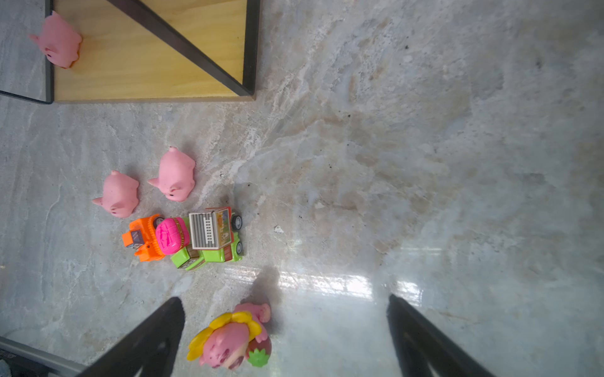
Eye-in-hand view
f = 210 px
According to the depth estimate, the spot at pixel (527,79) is 136 millimetres from the camera.
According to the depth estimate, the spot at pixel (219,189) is 210 millimetres from the camera.
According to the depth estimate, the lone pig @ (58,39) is 231 millimetres from the camera.
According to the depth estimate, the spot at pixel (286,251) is 190 millimetres from the camera.
